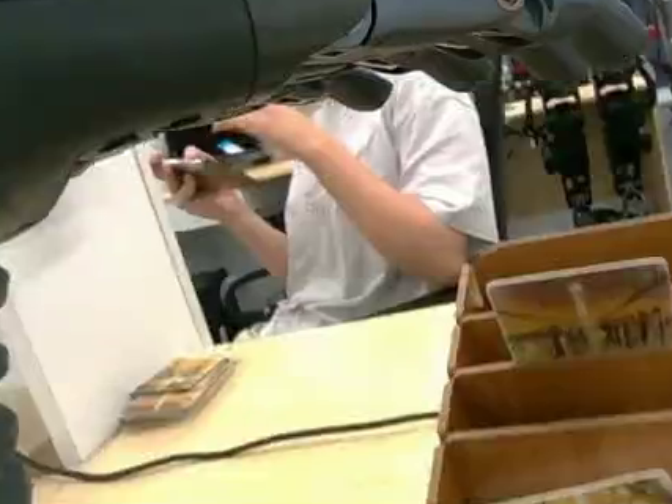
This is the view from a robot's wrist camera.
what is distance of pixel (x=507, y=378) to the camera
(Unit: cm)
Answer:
20.5 cm
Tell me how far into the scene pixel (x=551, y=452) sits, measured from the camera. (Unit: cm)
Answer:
18.3 cm
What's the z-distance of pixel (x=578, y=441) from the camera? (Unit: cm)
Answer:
17.9 cm
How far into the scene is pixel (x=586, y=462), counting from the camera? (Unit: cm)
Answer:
18.0 cm
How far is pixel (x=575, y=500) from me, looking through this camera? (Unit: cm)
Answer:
13.4 cm
